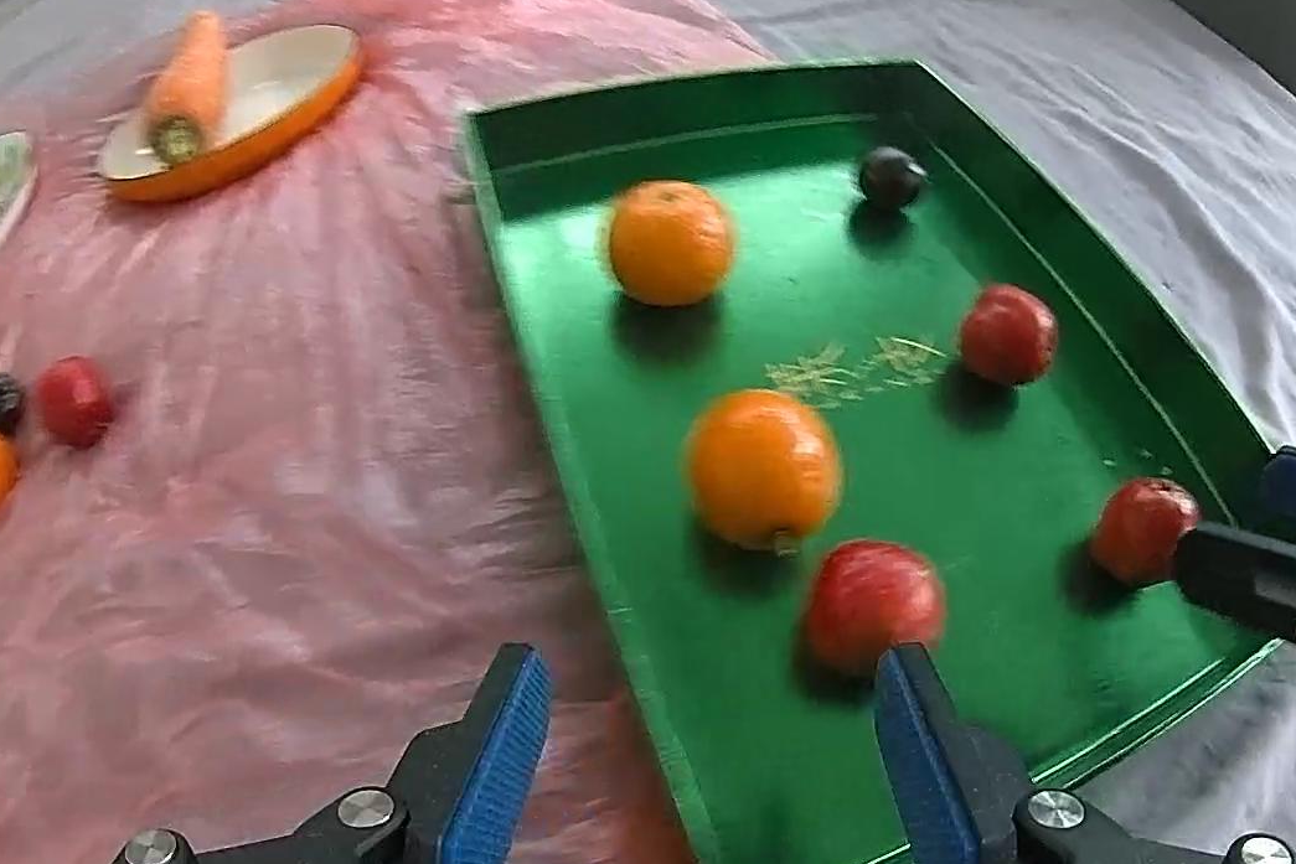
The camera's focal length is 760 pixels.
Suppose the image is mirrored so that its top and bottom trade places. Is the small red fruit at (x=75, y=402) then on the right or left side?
left
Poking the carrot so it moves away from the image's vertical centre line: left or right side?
right
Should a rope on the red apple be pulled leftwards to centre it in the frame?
yes
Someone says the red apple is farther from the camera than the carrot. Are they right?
no
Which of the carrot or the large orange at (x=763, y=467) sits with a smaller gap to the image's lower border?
the large orange
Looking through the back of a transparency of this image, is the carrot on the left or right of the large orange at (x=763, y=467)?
right
